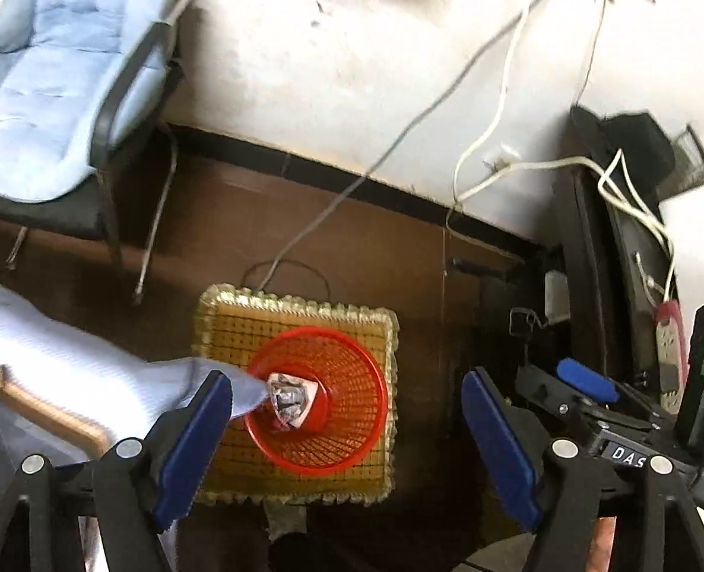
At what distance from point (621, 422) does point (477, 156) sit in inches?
37.51

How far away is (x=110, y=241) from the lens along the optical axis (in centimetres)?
55.2

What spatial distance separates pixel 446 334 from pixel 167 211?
961mm

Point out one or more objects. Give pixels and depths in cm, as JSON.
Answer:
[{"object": "red basket", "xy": [323, 398], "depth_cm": 63.5}, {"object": "woven mat", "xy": [228, 327], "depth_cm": 67.2}]

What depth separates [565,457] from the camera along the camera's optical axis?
0.236 feet

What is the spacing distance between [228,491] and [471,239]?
3.878ft

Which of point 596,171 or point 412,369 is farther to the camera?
point 412,369

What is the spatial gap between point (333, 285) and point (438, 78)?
2.154 feet

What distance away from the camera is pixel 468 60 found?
0.676 m

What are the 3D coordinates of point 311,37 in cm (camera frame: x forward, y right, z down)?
(67.3, -8.8, -55.0)

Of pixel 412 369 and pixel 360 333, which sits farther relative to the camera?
pixel 412 369

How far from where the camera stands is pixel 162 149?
1.001 meters

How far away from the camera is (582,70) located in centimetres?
60.3

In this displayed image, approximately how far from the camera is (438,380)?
1112mm

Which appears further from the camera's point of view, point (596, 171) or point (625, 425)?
point (596, 171)

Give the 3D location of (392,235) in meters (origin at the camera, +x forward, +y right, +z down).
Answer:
(1.232, 0.136, -0.170)

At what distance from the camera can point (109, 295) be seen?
2.766 feet

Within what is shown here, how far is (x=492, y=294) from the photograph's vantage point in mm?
1206
